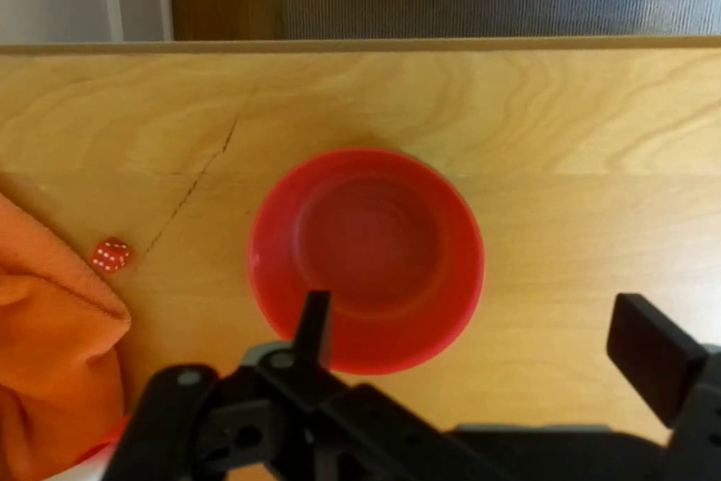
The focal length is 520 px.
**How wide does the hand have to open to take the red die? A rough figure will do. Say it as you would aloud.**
twenty millimetres

